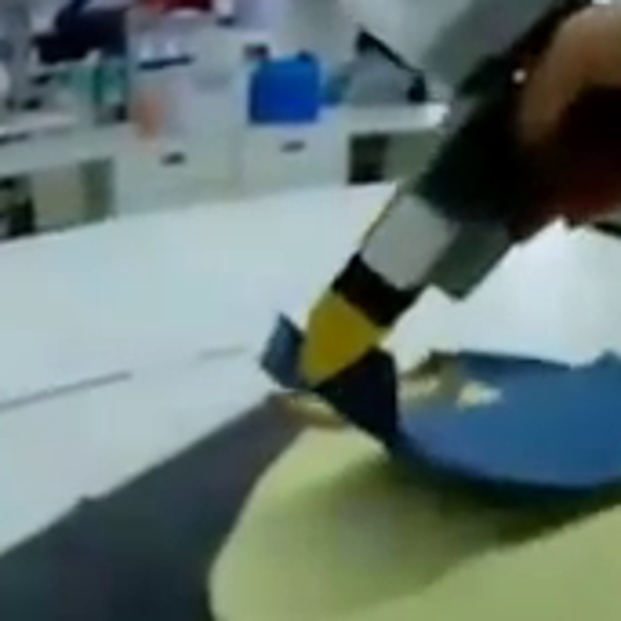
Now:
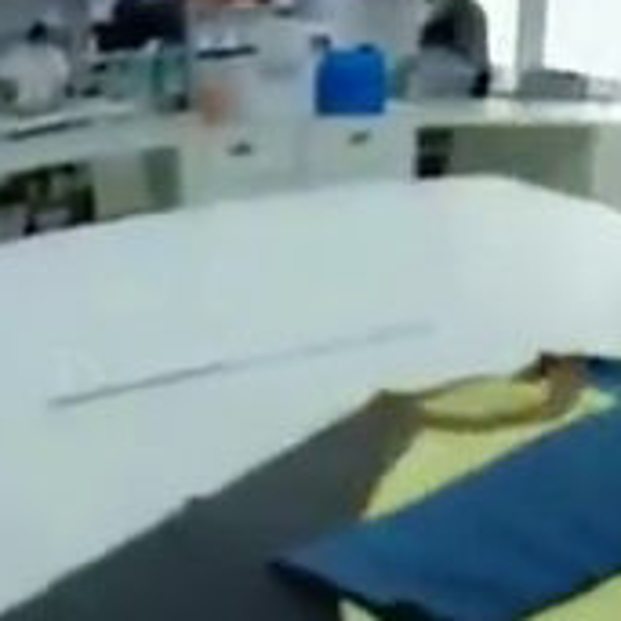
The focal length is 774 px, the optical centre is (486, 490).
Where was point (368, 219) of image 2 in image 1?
[291, 225]
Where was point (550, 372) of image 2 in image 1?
[440, 369]
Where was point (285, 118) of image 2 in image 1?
[219, 127]
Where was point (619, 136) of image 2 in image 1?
hidden
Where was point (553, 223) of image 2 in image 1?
hidden
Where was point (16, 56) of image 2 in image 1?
out of view
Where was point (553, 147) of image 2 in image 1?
hidden
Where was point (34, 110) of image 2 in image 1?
out of view
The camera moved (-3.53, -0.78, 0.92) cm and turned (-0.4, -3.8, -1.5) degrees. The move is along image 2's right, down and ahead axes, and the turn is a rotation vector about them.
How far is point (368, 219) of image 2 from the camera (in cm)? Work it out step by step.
Match in image 1: (291, 225)
Lens distortion: too large to triangulate
Depth ≈ 90.3 cm
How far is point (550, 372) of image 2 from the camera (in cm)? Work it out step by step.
Match in image 1: (440, 369)
Lens distortion: small
Corrected for the turn = (440, 369) rotated by (0.4, 3.8, 1.5) degrees = (495, 363)
Disparity in x = 495 − 550 = -55 px
Pixels from centre = 495 − 486 = 9 px
Depth = (focal length × move right − pixels from centre × move ahead) ÷ disparity = (774 × (-3.53) − 9 × 0.92) ÷ (-55) = (-2732.22 − 8.28) ÷ (-55) = -2740.5 ÷ (-55) = 49.8 cm
